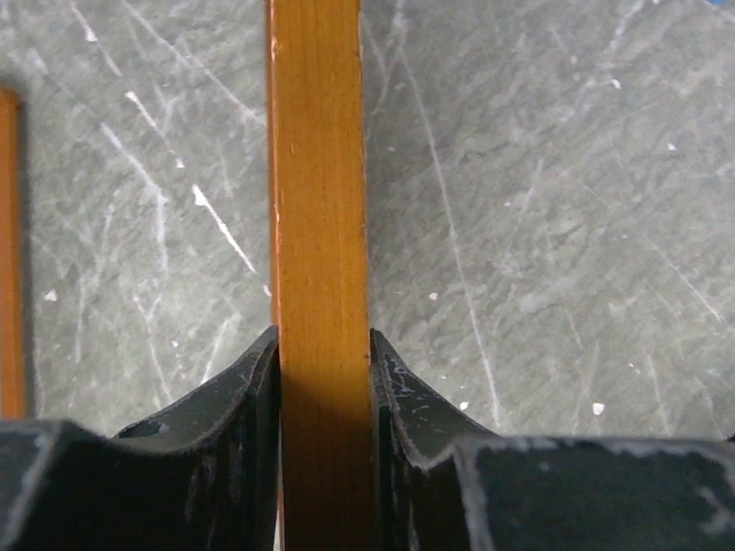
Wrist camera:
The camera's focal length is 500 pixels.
**Estimate, in the real 3D scene, the distance from the spot at (x=87, y=109) to the spot at (x=213, y=431).**
19.5 in

**What's the spatial distance between the spot at (x=337, y=483) and the spot at (x=632, y=189)?**
I'd say 15.1 in.

**Assess if the spot at (x=87, y=109) is at a larger distance from the camera than the spot at (x=337, y=483). (yes/no)**
Yes

**Okay, the spot at (x=675, y=250) versus the spot at (x=213, y=431): which one's closer to the camera?**
Going with the spot at (x=213, y=431).

**So how far away from us is the spot at (x=632, y=189) in this picture?**
The camera is 16.0 in from the spot at (x=632, y=189).

